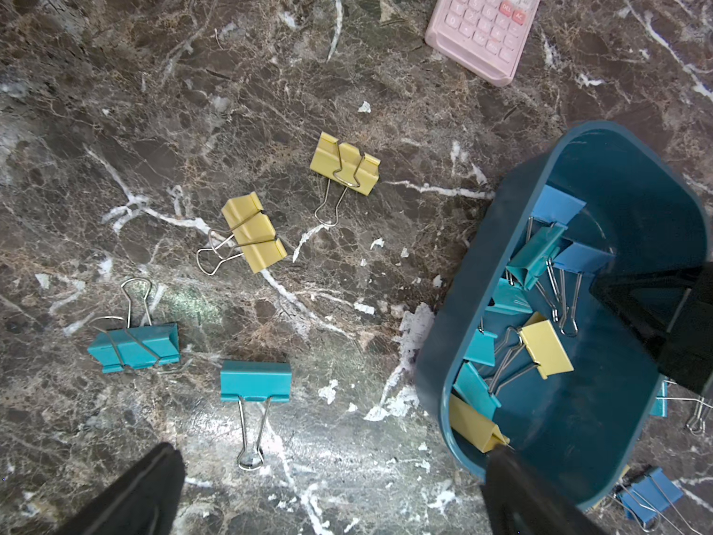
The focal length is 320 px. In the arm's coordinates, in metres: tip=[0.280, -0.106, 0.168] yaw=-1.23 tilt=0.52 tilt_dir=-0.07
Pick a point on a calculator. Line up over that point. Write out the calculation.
Calculator: pixel (477, 32)
Where the gripper would land: (287, 351)
Offset right in the picture ≈ 0.148 m
Offset up in the picture ≈ 0.236 m
Picture right, in the arm's axes = (cos(yaw), sin(yaw)) = (cos(-1.23), sin(-1.23)) = (0.334, -0.942)
Picture up, in the arm's axes = (-sin(yaw), cos(yaw)) = (0.942, 0.334)
Move = offset right * picture right + offset up * picture up = 0.148 * (0.334, -0.942) + 0.236 * (0.942, 0.334) = (0.272, -0.061) m
Target = tip + move = (0.280, -0.106) + (0.272, -0.061) = (0.552, -0.167) m
Length of the move = sqrt(0.272^2 + (-0.061)^2) = 0.279 m
Lined up before moving (within 0.02 m)? 0.279 >= 0.02, so no
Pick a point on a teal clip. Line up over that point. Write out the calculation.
Teal clip: pixel (139, 347)
Where the gripper would land: (287, 351)
Offset right in the picture ≈ -0.099 m
Offset up in the picture ≈ 0.009 m
Picture right, in the arm's axes = (cos(yaw), sin(yaw)) = (cos(-1.23), sin(-1.23)) = (0.334, -0.942)
Picture up, in the arm's axes = (-sin(yaw), cos(yaw)) = (0.942, 0.334)
Move = offset right * picture right + offset up * picture up = -0.099 * (0.334, -0.942) + 0.009 * (0.942, 0.334) = (-0.025, 0.096) m
Target = tip + move = (0.280, -0.106) + (-0.025, 0.096) = (0.255, -0.010) m
Length of the move = sqrt((-0.025)^2 + 0.096^2) = 0.099 m
Lined up before moving (within 0.02 m)? 0.099 >= 0.02, so no
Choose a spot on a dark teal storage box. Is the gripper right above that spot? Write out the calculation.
Dark teal storage box: pixel (571, 420)
Where the gripper would land: (287, 351)
Offset right in the picture ≈ 0.230 m
Offset up in the picture ≈ -0.056 m
Picture right, in the arm's axes = (cos(yaw), sin(yaw)) = (cos(-1.23), sin(-1.23)) = (0.334, -0.942)
Picture up, in the arm's axes = (-sin(yaw), cos(yaw)) = (0.942, 0.334)
Move = offset right * picture right + offset up * picture up = 0.230 * (0.334, -0.942) + (-0.056) * (0.942, 0.334) = (0.024, -0.235) m
Target = tip + move = (0.280, -0.106) + (0.024, -0.235) = (0.304, -0.341) m
Length of the move = sqrt(0.024^2 + (-0.235)^2) = 0.236 m
Lined up (within 0.02 m)? 0.236 >= 0.02, so no
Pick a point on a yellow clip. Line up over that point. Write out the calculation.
Yellow clip: pixel (471, 424)
Where the gripper would land: (287, 351)
Offset right in the picture ≈ 0.134 m
Offset up in the picture ≈ -0.050 m
Picture right, in the arm's axes = (cos(yaw), sin(yaw)) = (cos(-1.23), sin(-1.23)) = (0.334, -0.942)
Picture up, in the arm's axes = (-sin(yaw), cos(yaw)) = (0.942, 0.334)
Move = offset right * picture right + offset up * picture up = 0.134 * (0.334, -0.942) + (-0.050) * (0.942, 0.334) = (-0.002, -0.143) m
Target = tip + move = (0.280, -0.106) + (-0.002, -0.143) = (0.278, -0.249) m
Length of the move = sqrt((-0.002)^2 + (-0.143)^2) = 0.143 m
Lined up before moving (within 0.02 m)? 0.143 >= 0.02, so no
